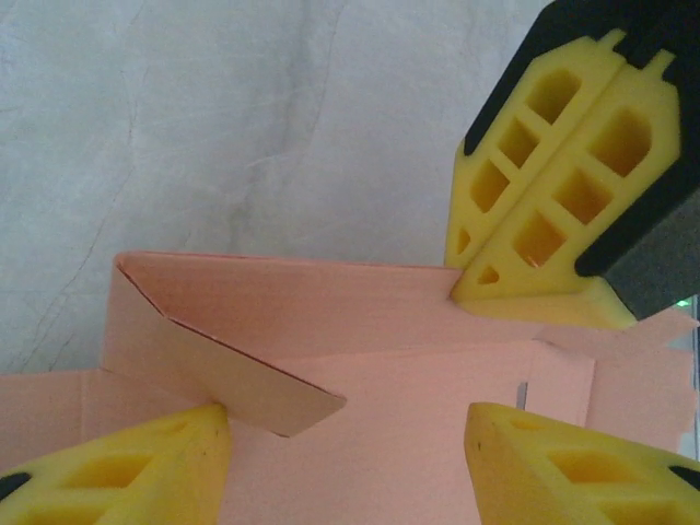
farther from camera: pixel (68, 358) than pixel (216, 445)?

yep

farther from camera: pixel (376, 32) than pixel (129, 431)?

yep

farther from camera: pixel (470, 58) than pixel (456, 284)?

yep

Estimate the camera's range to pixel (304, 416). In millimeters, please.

That's 87 millimetres.

